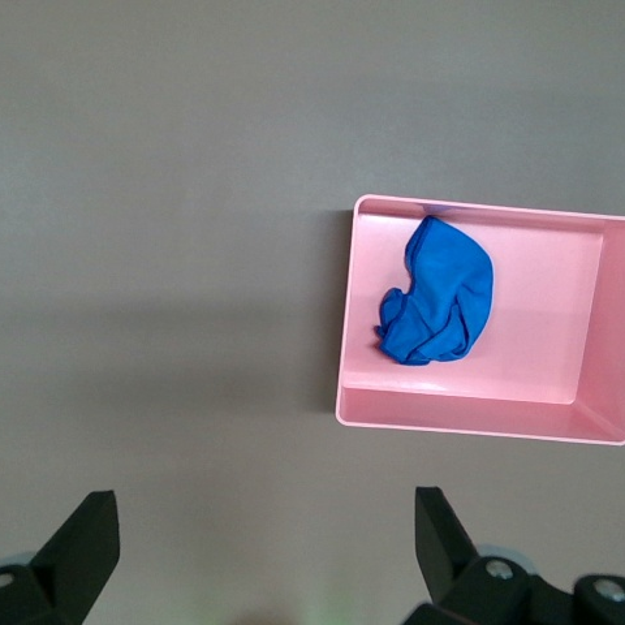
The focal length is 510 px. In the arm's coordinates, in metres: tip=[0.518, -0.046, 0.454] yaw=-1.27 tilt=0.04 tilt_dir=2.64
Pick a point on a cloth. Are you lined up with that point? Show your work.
Cloth: pixel (434, 322)
Where the gripper would land: (298, 308)
Error right in the picture: about 0.155 m
Error up in the picture: about -0.013 m
Picture right, in the arm's axes = (cos(yaw), sin(yaw)) = (cos(-1.27), sin(-1.27)) = (0.296, -0.955)
Picture up, in the arm's axes = (-sin(yaw), cos(yaw)) = (0.955, 0.296)
Move = error right * picture right + error up * picture up = 0.155 * (0.296, -0.955) + (-0.013) * (0.955, 0.296) = (0.033, -0.152) m
Target = tip + move = (0.518, -0.046) + (0.033, -0.152) = (0.551, -0.198) m
Length of the move = sqrt(0.033^2 + (-0.152)^2) = 0.156 m
Lined up (within 0.02 m)? 0.156 >= 0.02, so no
